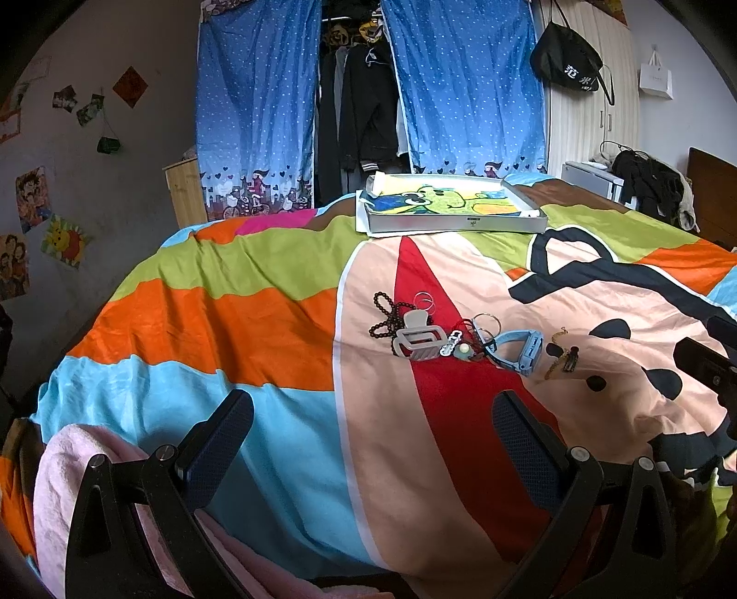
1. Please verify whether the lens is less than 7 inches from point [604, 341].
no
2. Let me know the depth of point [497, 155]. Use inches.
39.3
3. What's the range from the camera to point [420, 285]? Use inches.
16.9
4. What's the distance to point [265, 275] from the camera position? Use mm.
468
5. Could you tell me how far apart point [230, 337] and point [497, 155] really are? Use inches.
47.7
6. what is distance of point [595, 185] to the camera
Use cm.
79.6
